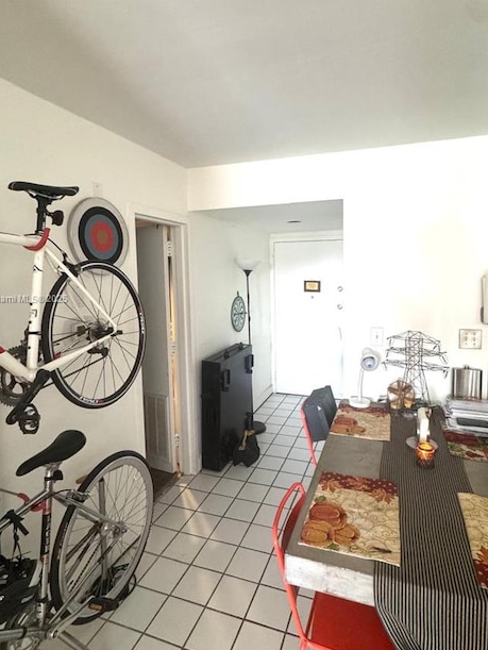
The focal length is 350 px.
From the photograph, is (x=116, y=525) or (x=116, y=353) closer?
(x=116, y=525)

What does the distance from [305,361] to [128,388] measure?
2.93 m

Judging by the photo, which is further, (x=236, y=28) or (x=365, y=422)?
(x=365, y=422)

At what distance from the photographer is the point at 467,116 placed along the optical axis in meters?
1.69

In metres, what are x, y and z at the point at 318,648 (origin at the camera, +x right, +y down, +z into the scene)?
(0.23, 0.97, 1.13)

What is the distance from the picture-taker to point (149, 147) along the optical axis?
2.22 metres

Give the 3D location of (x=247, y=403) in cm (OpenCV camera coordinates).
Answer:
(5, 71, 335)

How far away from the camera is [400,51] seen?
1.17 meters

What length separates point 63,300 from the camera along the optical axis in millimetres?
1664

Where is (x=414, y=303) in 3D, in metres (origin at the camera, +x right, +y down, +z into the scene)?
(1.14, -0.15, 2.26)

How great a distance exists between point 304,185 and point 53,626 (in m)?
2.57

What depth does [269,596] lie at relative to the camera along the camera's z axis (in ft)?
6.03

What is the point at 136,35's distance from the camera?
1.13 metres

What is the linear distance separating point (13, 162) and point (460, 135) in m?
2.36

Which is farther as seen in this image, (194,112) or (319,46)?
(194,112)

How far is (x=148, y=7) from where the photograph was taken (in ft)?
3.28

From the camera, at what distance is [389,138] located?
2.03 m

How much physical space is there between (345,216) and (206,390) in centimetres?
169

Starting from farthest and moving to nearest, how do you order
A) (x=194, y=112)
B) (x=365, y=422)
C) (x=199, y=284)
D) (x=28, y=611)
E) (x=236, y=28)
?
(x=199, y=284)
(x=365, y=422)
(x=194, y=112)
(x=28, y=611)
(x=236, y=28)

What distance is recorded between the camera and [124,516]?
7.05ft

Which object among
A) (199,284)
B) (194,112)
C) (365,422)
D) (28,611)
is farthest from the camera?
(199,284)

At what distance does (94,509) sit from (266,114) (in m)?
2.11

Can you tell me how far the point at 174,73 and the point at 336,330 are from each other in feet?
10.6
